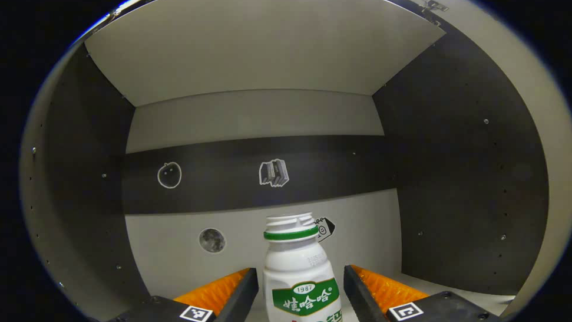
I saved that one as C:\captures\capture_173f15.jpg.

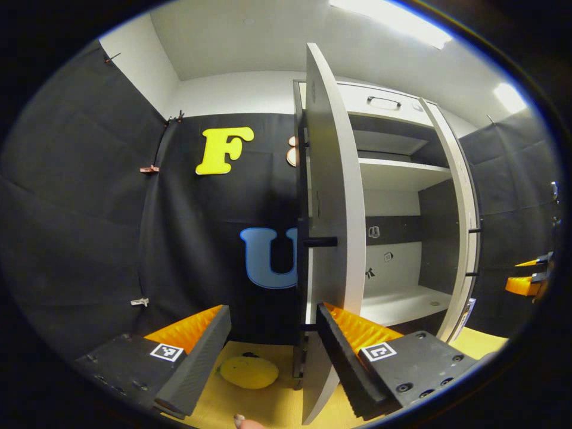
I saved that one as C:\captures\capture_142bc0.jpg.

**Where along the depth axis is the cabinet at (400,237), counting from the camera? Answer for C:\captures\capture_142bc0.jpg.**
Around 62.8 centimetres

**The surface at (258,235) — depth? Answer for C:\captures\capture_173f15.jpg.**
Around 25.7 centimetres

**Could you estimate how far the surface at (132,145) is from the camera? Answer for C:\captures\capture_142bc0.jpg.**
Around 58.3 centimetres

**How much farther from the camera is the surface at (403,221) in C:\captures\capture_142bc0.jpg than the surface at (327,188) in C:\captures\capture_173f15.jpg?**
34.3 centimetres

